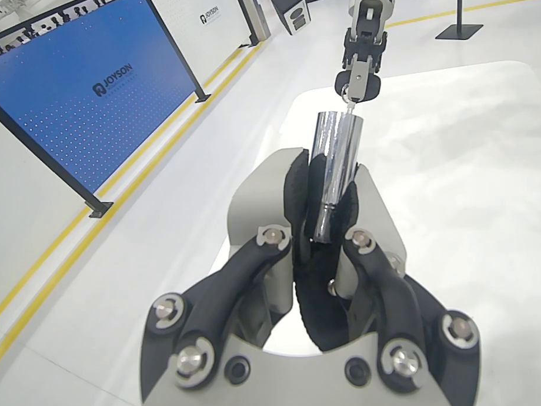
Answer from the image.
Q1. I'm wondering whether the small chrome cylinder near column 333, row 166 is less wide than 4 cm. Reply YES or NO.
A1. YES.

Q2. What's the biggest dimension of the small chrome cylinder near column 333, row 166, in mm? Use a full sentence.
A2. Based on the photo, the length of the small chrome cylinder near column 333, row 166 is estimated at 52 mm.

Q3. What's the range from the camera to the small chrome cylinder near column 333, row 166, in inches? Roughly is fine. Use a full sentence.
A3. The small chrome cylinder near column 333, row 166 sits 4 in from the camera.

